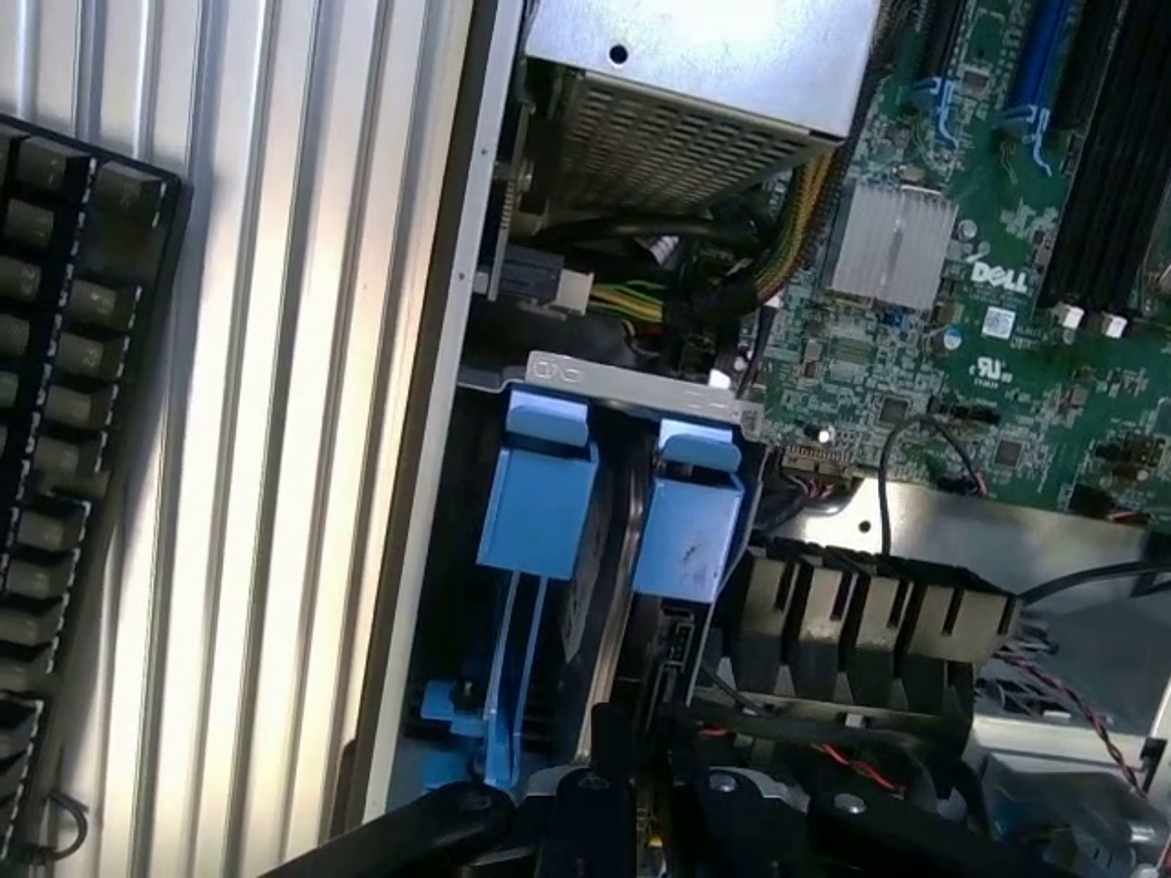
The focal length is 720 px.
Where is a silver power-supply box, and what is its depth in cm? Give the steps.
Pixel: (688, 99)
Edges: (553, 106), (853, 106)
Size in the image = 853 - 553 = 300 px
Actual size ≈ 5.8 cm
Distance from the camera = focal length × actual size / size in the image = 720 × 5.8 / 300 = 13.9 cm
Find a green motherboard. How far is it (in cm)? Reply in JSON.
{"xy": [1063, 410], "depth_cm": 30.7}
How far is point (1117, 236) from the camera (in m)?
0.29
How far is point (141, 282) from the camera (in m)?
0.26
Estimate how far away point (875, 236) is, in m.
0.27
